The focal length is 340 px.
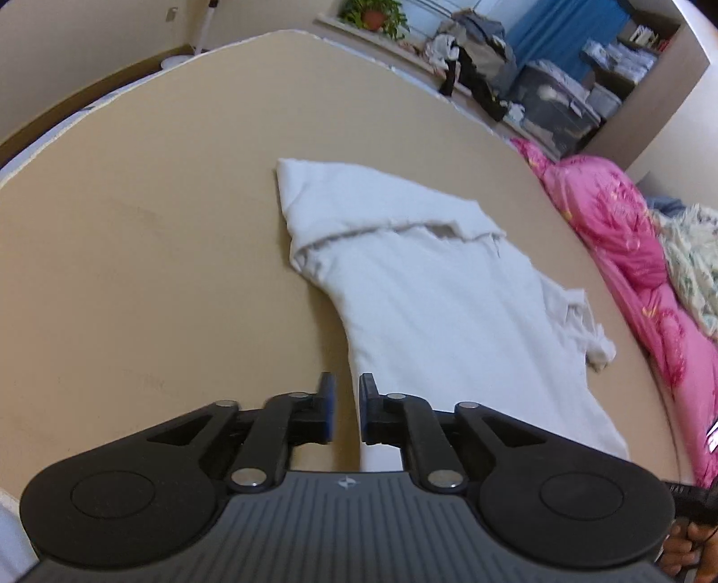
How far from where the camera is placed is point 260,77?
1.888 feet

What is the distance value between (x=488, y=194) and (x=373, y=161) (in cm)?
33.9

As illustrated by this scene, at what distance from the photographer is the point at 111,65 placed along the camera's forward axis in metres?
0.988

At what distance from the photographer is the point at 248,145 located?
1.330 ft

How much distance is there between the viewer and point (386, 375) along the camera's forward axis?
0.833 feet

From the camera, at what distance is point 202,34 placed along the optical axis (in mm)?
1278

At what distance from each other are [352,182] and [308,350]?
226mm

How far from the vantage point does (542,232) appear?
77.8 cm

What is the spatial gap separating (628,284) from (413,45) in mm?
1868

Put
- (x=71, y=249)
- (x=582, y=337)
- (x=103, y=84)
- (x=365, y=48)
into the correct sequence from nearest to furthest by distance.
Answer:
(x=71, y=249) → (x=582, y=337) → (x=103, y=84) → (x=365, y=48)

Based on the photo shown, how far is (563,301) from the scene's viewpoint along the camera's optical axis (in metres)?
0.502

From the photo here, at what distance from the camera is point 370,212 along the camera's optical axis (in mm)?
371

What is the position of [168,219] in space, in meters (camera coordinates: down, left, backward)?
(-0.075, 0.174, -0.279)

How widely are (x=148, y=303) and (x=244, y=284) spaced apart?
3.36 inches

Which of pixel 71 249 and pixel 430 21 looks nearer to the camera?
pixel 71 249

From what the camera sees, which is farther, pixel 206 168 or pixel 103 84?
pixel 103 84

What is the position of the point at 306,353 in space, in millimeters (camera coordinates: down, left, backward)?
(43, 37, -270)

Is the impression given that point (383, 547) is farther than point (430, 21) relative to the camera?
No

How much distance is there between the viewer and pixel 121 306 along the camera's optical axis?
21.4 centimetres

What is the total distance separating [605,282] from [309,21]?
1.897m

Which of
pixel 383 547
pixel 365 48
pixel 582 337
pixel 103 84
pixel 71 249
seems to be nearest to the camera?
pixel 383 547

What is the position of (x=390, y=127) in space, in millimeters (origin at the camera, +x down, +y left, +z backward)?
(-384, -85, -680)

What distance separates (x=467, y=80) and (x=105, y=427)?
2166mm
